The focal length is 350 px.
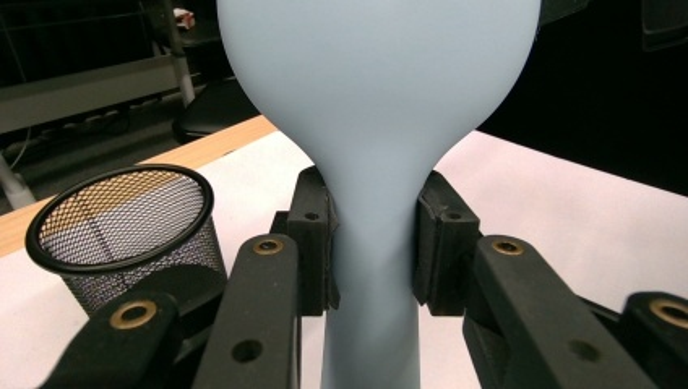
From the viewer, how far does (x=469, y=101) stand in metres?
0.077

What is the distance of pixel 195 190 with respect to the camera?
8.52 inches

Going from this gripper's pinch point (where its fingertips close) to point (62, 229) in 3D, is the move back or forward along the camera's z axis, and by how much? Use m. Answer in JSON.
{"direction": "forward", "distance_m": 0.083}

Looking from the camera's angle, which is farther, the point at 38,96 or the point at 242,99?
the point at 38,96

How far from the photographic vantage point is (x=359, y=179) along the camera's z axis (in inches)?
3.55

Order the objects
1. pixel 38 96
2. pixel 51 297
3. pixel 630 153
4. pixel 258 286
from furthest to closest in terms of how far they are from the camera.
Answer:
pixel 38 96
pixel 630 153
pixel 51 297
pixel 258 286

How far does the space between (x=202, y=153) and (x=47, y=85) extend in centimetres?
124.6

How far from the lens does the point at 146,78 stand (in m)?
1.517

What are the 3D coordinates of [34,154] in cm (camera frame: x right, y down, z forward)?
(-138.4, -18.0, 156.4)

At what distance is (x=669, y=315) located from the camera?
60 millimetres

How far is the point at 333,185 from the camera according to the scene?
0.094 m

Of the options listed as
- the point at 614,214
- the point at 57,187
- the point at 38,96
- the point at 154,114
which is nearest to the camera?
the point at 614,214

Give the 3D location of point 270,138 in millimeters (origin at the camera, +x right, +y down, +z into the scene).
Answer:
(-95, -72, 452)

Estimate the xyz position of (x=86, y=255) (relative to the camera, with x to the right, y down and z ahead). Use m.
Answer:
(-0.156, 0.037, 0.212)

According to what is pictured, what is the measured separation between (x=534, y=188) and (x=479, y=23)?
0.362 metres

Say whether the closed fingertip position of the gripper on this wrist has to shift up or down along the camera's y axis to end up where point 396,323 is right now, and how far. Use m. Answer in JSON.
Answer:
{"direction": "down", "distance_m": 0.032}

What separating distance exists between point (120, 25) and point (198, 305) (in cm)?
196.9

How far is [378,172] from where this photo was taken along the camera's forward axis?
8.9 cm

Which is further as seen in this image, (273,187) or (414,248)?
(273,187)

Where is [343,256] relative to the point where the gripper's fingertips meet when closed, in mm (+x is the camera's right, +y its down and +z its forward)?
(-10, 15, -16)

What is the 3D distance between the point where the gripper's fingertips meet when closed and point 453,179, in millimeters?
304

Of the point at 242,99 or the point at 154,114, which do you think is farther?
the point at 154,114

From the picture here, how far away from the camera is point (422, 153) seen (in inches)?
3.44

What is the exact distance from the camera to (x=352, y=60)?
0.072 meters

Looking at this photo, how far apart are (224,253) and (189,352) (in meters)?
0.247

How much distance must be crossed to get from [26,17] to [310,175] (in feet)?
5.759

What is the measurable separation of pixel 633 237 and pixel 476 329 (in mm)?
346
